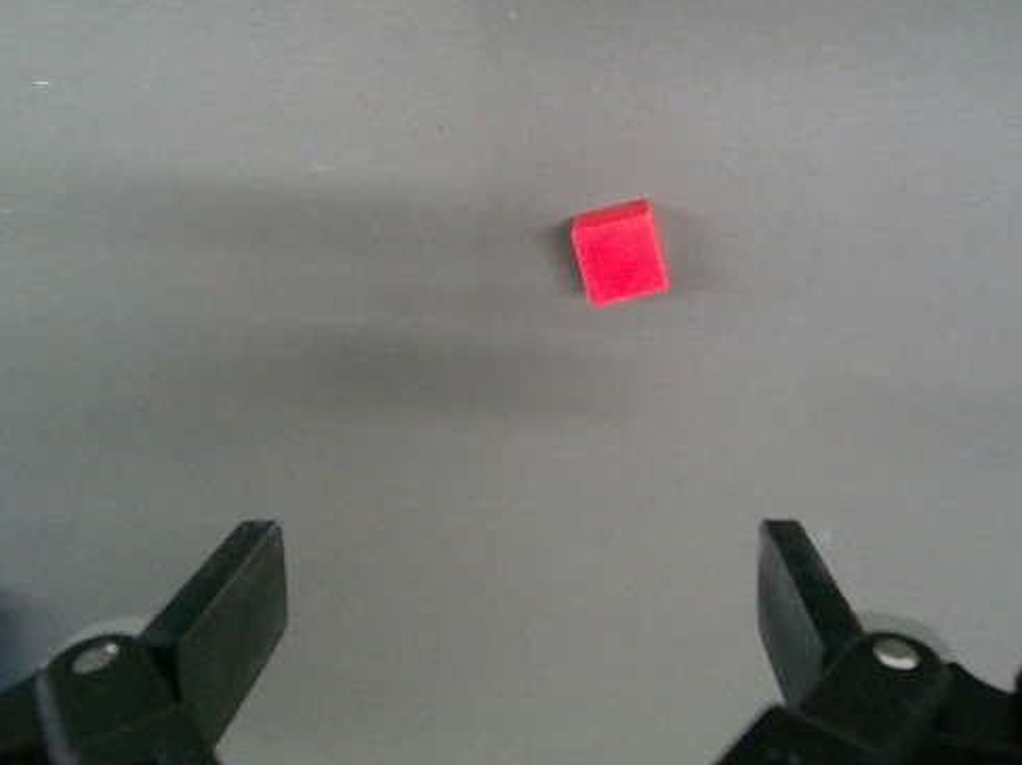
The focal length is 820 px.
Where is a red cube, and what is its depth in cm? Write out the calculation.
Position in the image: (617, 244)
Edge pixels: (608, 209), (629, 297)
Apparent size = sqrt((629 - 608)^2 + (297 - 209)^2) = 90 px
Physical size: about 4.1 cm
Distance from the camera = focal length * physical size / apparent size = 820 * 4.1 / 90 = 37.4 cm
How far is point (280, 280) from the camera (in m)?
0.409
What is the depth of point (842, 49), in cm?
37.2
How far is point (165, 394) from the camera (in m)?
0.427
